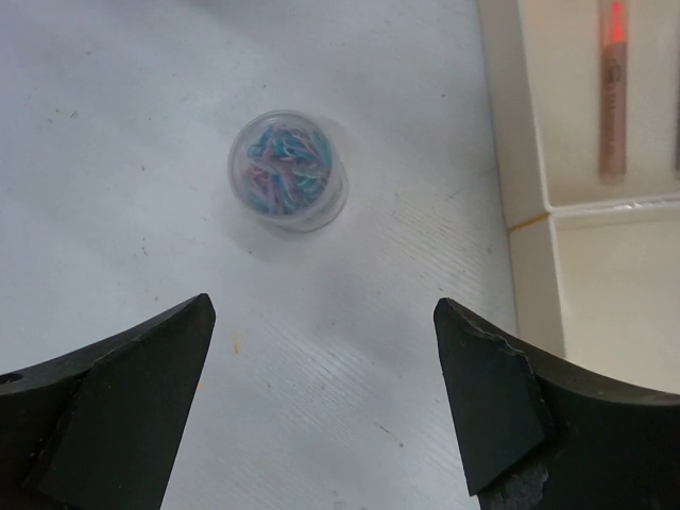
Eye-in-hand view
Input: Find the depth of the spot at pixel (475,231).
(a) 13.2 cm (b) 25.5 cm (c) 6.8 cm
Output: (b)
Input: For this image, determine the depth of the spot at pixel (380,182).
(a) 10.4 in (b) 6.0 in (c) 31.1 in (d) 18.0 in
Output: (a)
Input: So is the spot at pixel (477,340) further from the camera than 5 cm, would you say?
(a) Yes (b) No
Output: (a)
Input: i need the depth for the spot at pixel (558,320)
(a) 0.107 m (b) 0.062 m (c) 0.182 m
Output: (c)
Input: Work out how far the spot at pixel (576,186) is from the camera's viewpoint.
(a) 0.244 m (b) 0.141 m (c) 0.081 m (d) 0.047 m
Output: (a)
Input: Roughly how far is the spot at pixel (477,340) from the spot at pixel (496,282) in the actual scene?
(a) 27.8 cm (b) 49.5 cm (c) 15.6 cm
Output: (c)
